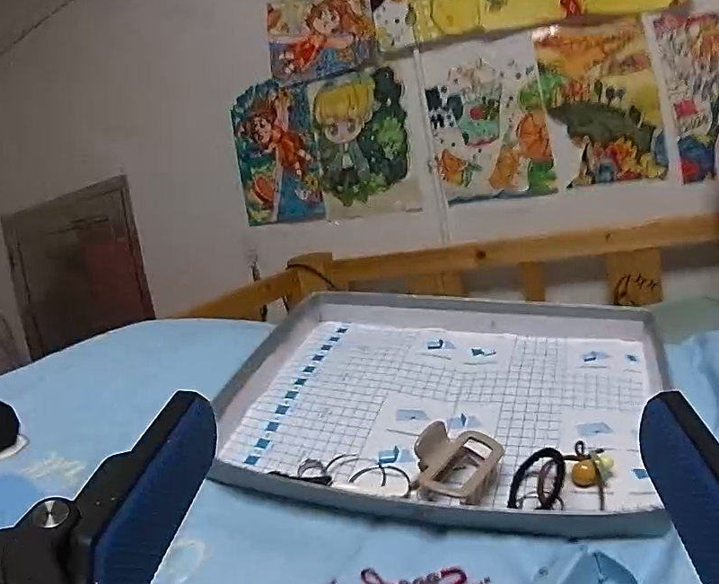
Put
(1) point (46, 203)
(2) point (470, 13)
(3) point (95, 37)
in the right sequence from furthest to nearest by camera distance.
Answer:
(1) point (46, 203) → (3) point (95, 37) → (2) point (470, 13)

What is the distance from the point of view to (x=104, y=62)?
1612mm

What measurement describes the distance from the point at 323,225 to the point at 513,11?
0.70 metres

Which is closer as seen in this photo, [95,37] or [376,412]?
[376,412]

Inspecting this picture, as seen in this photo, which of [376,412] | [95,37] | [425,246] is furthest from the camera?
[95,37]

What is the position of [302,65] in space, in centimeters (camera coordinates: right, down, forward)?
(-15.6, -57.2, 131.8)

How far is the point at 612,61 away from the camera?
3.338ft

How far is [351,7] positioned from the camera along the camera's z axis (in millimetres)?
1226

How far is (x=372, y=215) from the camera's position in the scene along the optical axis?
1.34 m

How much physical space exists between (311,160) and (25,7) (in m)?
1.58

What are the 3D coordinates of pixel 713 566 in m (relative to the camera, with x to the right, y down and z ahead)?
(0.055, 0.046, 0.068)

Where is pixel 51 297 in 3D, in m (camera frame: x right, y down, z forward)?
(-1.264, 0.044, 2.011)

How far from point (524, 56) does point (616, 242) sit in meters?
0.46

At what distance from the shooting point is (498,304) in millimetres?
522

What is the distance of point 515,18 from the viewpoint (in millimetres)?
1079

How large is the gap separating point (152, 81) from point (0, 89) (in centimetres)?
104.6

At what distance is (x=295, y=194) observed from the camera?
1409 millimetres

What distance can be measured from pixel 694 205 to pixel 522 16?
1.860 feet

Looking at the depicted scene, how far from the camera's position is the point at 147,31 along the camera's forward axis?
59.33 inches

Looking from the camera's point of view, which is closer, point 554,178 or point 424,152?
point 554,178

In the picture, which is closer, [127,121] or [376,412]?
[376,412]

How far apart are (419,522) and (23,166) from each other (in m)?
2.23

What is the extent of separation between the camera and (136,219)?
5.522ft
